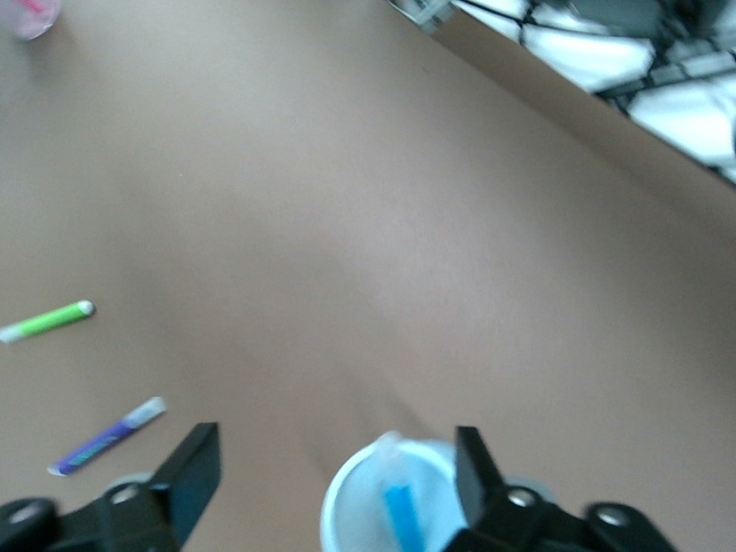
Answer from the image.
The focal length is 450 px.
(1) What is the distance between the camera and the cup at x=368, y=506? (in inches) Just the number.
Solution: 12.1
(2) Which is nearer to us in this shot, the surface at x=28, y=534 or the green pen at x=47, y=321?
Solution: surface at x=28, y=534
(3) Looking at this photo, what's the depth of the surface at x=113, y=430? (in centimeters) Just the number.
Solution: 42.8
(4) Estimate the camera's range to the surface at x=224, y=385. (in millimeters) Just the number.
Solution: 414
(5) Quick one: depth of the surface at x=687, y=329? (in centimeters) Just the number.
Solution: 30.9
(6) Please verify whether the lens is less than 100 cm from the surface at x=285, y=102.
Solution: Yes
